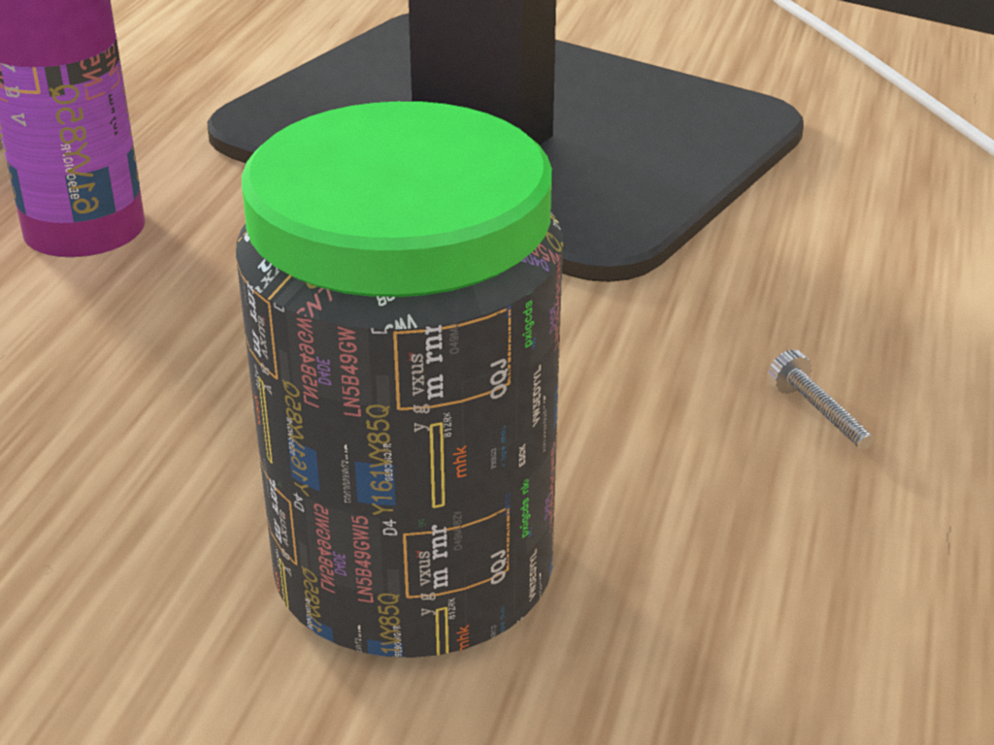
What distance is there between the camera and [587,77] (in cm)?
66.5

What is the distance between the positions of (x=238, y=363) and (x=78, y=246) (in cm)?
9.9

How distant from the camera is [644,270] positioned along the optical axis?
0.539 meters

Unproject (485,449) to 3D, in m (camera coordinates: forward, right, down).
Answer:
(0.346, -0.003, 0.018)

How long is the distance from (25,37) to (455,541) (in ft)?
0.858

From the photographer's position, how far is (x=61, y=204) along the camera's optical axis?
54.0 cm

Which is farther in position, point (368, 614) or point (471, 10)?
point (471, 10)

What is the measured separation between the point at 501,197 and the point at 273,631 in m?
0.142

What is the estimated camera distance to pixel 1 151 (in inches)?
24.61

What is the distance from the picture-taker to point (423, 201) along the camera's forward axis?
0.325 metres

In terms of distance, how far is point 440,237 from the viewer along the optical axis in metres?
0.313

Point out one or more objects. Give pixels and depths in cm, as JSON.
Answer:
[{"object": "jar", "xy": [404, 372], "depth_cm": 32.6}]

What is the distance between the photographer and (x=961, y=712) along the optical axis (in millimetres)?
371

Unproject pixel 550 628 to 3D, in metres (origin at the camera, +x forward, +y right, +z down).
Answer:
(0.395, 0.015, 0.069)

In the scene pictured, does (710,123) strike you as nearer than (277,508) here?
No

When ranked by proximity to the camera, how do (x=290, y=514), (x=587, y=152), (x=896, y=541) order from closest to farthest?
(x=290, y=514)
(x=896, y=541)
(x=587, y=152)

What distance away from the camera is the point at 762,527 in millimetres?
429

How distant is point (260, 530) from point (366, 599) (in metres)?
0.071
